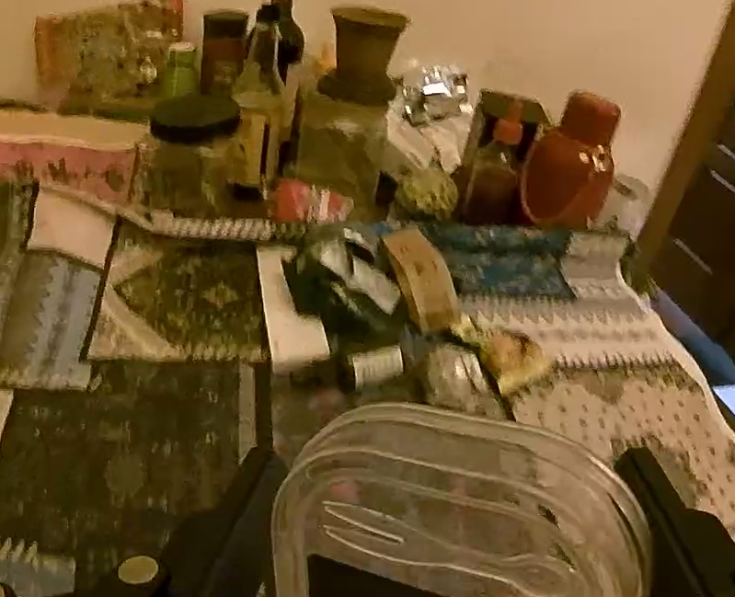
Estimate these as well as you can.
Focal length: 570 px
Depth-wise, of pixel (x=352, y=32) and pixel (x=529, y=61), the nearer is pixel (x=352, y=32).
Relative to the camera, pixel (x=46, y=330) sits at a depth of 44.8 centimeters.
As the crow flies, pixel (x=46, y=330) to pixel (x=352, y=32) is 40.9 centimeters.
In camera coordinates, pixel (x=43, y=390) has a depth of 40.6 centimeters.
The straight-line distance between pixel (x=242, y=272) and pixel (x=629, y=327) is 42.1 centimeters.
